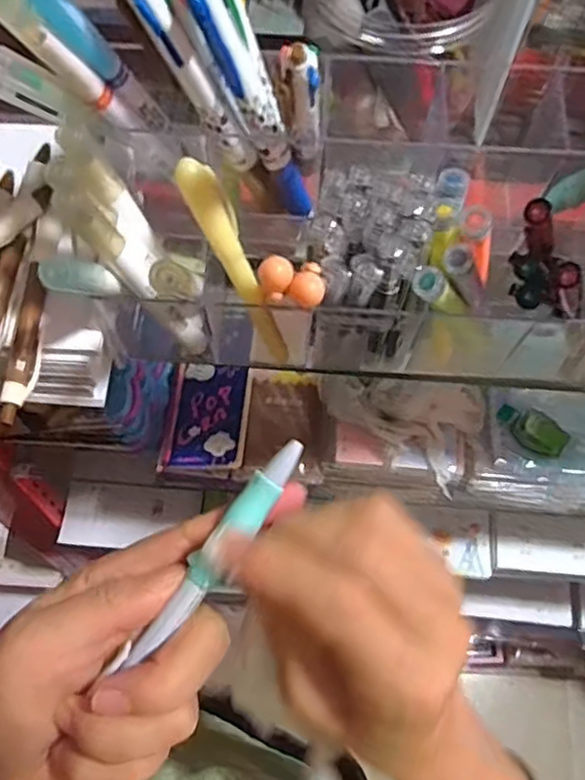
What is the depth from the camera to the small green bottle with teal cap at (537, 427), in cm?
48.2
